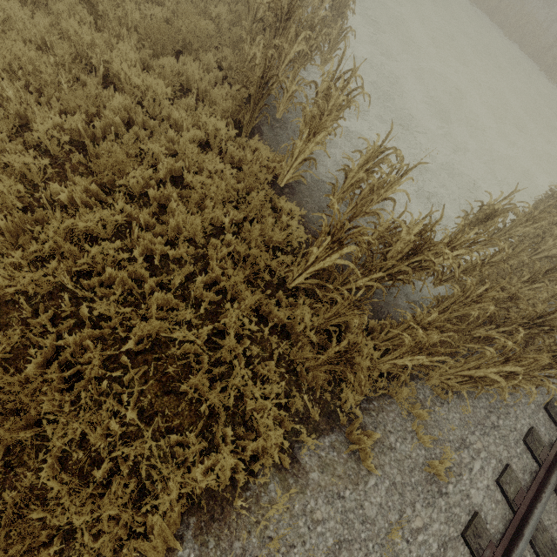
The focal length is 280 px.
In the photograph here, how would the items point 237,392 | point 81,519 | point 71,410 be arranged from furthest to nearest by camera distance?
point 237,392, point 71,410, point 81,519

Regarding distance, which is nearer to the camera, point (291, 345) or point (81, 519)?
point (81, 519)

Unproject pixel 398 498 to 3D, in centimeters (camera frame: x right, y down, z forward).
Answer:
(152, 279, 353)

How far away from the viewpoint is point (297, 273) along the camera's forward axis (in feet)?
14.7

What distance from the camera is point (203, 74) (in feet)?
18.6

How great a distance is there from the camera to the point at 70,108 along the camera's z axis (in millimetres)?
4316

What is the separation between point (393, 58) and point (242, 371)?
14472mm

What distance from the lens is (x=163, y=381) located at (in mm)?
3545

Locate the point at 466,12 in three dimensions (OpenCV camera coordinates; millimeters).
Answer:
(15310, -21704, 22734)

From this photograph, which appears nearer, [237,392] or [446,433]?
[237,392]

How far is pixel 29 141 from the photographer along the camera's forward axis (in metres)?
4.08

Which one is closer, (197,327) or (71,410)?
(71,410)

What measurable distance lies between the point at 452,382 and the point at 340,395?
186 centimetres

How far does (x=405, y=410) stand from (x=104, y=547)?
3.86 m

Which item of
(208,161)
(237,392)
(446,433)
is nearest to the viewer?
(237,392)

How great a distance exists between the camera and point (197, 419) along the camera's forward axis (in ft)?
11.5

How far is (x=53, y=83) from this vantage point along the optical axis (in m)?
4.48

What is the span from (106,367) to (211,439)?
61.3 inches

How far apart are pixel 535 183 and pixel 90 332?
57.4ft

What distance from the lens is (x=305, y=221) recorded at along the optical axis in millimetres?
5699

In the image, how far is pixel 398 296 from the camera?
5883mm

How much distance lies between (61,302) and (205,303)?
1.75 metres

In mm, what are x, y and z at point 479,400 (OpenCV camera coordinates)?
(3416, 2082, 4742)
